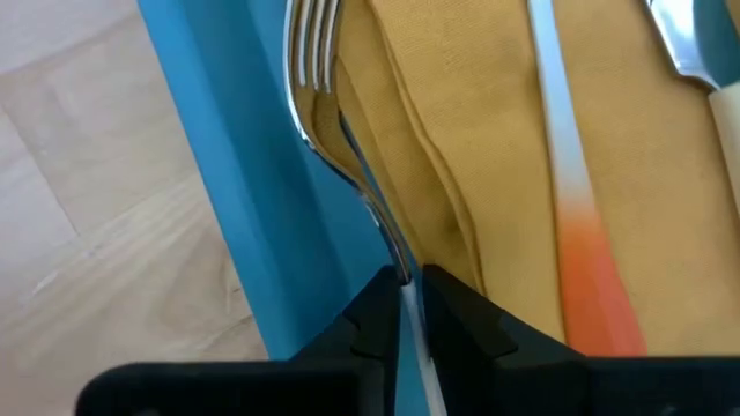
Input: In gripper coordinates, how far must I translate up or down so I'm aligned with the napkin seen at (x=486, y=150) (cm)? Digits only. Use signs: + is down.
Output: -3.6
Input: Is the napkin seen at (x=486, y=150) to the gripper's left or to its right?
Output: right
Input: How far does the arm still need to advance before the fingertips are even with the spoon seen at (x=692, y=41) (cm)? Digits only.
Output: 1.6
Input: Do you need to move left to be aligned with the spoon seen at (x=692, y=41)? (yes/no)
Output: No
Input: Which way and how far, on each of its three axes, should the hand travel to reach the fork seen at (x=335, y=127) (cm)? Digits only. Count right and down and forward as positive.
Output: (-2.1, -4.1, 1.3)
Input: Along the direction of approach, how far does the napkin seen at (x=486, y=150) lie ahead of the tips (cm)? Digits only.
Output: 0.7
